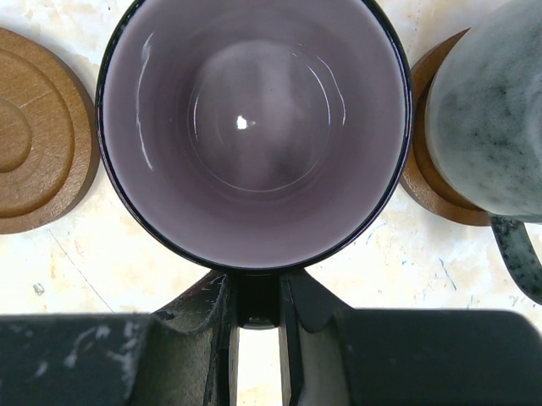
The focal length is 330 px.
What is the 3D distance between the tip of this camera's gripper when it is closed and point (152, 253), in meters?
0.08

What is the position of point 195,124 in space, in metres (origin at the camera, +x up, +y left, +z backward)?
(0.031, 0.029, -0.127)

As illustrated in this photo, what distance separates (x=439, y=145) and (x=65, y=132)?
7.39 inches

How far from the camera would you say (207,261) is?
0.320 feet

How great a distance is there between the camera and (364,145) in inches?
4.20

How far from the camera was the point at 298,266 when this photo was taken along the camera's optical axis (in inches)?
3.89

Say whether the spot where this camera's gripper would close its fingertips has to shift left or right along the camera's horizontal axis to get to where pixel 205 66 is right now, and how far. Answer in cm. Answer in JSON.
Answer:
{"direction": "left", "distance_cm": 2.0}

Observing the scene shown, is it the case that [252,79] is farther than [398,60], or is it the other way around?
[252,79]

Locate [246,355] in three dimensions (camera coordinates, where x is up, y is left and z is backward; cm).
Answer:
(-9.6, 1.5, -21.1)

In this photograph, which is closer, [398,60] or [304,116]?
[398,60]

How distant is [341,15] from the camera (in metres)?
0.09

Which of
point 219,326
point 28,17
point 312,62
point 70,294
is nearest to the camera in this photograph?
point 219,326

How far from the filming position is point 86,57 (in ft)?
0.58

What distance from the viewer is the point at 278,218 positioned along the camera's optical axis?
11.5cm

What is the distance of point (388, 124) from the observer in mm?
97

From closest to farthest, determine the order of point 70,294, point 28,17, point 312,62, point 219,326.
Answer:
point 219,326
point 312,62
point 28,17
point 70,294

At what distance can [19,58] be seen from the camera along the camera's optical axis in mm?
167

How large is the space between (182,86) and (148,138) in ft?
0.08

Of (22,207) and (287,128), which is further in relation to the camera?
(22,207)

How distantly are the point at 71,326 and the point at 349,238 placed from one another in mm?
77

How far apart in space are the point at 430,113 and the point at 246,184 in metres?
0.09

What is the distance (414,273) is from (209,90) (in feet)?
0.53

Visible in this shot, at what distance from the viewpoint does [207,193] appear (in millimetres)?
122

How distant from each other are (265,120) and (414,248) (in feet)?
0.43

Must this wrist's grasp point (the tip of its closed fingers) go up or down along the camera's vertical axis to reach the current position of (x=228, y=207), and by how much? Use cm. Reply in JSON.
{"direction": "up", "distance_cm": 1.9}

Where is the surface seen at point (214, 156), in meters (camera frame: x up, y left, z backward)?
(0.019, 0.022, -0.130)

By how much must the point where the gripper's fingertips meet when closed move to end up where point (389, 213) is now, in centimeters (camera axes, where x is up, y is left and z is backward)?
(1.5, -7.5, -4.9)
